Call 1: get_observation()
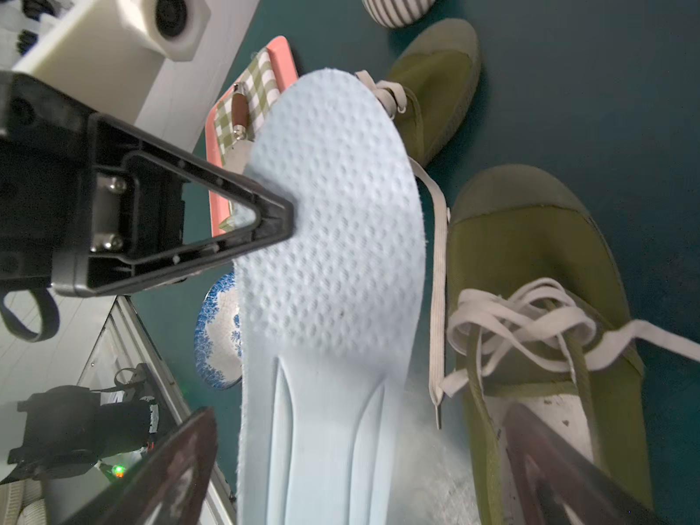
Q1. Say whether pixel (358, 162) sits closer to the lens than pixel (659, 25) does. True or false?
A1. True

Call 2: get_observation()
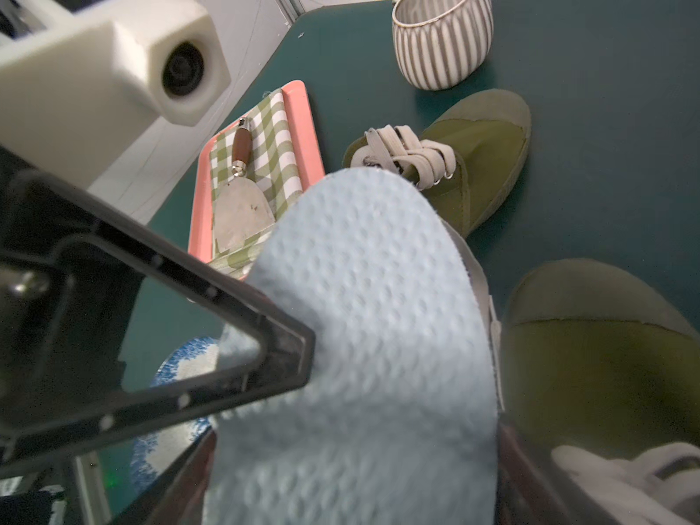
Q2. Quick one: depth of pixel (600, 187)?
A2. Roughly 22.9 cm

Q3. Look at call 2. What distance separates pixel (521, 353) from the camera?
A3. Roughly 17.4 cm

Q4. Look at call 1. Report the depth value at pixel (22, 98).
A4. Roughly 8.6 cm

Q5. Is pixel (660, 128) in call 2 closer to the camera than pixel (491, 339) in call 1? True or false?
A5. False

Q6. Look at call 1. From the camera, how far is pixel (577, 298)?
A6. Roughly 16.8 cm

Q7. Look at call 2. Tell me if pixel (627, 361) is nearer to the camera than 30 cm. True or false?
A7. True

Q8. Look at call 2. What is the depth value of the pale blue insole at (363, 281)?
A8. Roughly 8.6 cm

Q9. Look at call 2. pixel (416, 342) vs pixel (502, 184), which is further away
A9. Pixel (502, 184)

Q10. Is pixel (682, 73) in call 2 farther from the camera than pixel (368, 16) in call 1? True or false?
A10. False

